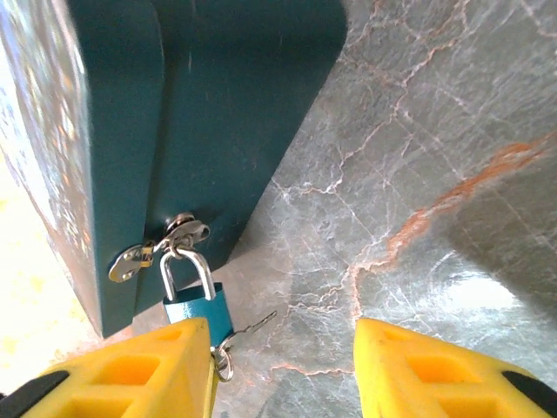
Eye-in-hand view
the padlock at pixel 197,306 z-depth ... 14 cm
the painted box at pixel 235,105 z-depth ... 9 cm
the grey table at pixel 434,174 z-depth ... 9 cm
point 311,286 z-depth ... 15 cm
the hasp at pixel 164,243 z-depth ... 12 cm
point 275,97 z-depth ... 10 cm
